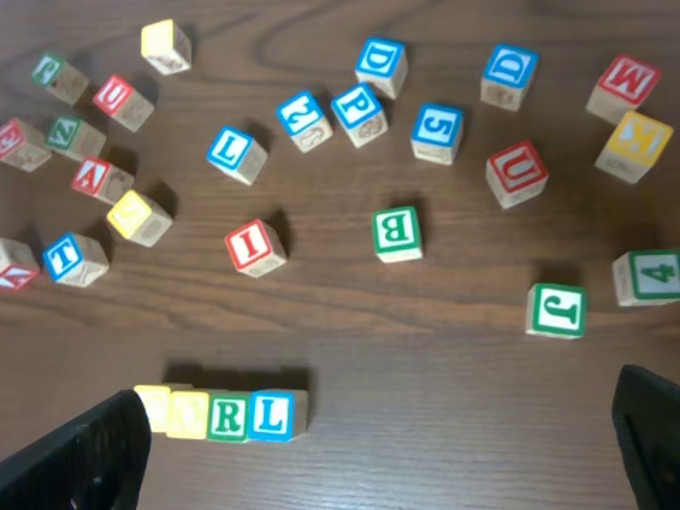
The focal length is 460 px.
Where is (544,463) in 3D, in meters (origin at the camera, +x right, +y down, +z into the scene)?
(0.130, 0.132, 0.282)

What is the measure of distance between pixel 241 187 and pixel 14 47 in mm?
323

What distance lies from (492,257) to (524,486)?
5.89 inches

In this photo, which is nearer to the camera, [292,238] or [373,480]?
[373,480]

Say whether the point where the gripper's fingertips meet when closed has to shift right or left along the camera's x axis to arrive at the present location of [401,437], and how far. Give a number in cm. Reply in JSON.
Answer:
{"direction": "right", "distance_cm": 3.7}

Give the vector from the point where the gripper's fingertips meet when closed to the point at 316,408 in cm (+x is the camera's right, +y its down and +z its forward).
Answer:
(-2.1, 7.5, 23.3)

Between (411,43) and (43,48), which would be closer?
(411,43)

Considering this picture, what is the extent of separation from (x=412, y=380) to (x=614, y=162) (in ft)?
0.657

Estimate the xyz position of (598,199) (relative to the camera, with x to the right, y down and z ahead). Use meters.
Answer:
(0.180, -0.039, 0.309)

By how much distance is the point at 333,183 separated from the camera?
0.363 meters

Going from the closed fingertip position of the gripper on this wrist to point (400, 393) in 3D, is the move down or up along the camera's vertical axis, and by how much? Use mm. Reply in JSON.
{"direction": "down", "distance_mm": 61}

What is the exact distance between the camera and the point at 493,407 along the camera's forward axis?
0.297m

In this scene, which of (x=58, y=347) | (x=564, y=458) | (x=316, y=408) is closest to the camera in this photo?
(x=564, y=458)

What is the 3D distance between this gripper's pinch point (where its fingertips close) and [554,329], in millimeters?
216

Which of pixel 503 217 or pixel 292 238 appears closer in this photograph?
pixel 503 217

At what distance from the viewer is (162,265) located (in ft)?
1.268

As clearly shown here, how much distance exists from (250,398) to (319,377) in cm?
5.1

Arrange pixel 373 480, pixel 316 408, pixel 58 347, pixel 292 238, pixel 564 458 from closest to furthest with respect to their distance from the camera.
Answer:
pixel 564 458 → pixel 373 480 → pixel 316 408 → pixel 292 238 → pixel 58 347

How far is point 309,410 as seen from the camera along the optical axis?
12.95 inches

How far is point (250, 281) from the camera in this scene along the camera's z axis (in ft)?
1.189

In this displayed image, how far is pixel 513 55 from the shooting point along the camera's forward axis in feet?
1.037

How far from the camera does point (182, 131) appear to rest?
41.3 cm

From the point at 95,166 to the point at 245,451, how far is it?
25.8cm

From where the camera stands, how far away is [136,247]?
1.302 feet

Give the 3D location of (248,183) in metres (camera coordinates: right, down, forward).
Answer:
(-0.073, -0.058, 0.377)

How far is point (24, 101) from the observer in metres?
0.471

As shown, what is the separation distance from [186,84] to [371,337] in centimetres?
28.5
